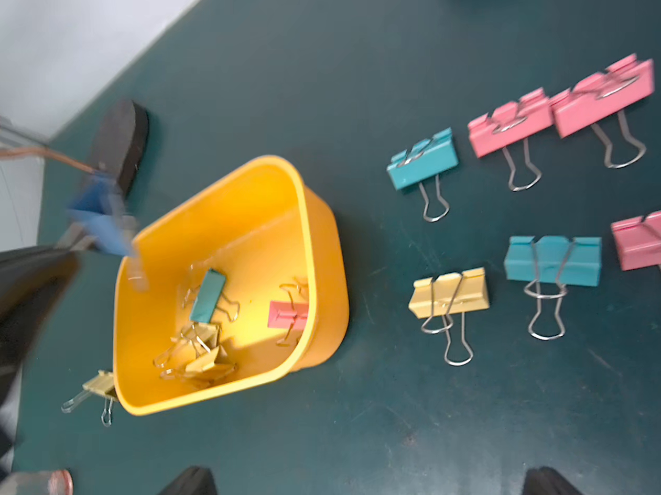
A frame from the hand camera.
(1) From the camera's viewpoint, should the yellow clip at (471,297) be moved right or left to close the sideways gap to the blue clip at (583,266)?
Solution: right
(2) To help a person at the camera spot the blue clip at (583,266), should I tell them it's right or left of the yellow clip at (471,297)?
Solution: right
